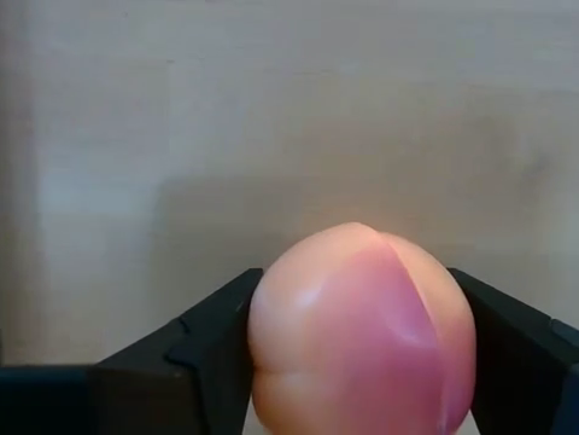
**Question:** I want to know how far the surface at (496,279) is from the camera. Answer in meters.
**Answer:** That's 0.110 m.

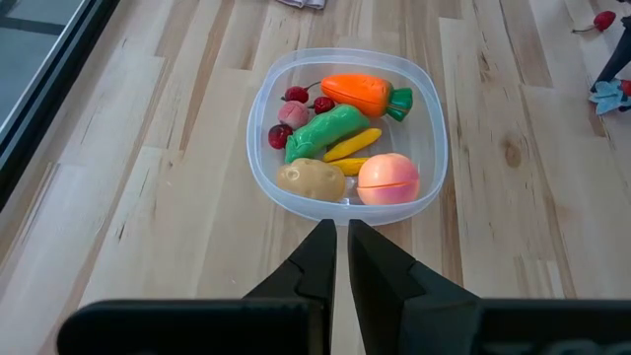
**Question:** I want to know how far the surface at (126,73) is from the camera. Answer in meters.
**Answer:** That's 0.352 m.

